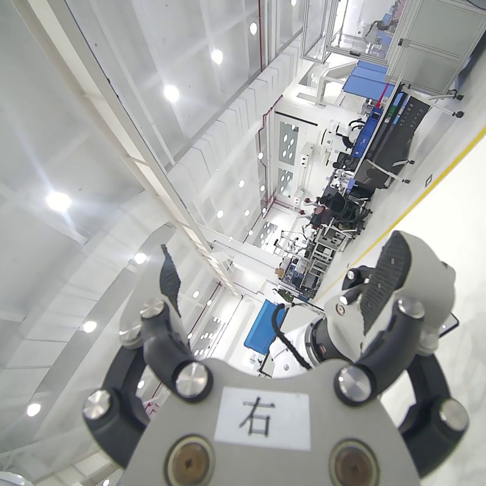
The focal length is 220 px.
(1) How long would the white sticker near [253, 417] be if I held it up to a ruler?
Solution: 2.6 cm
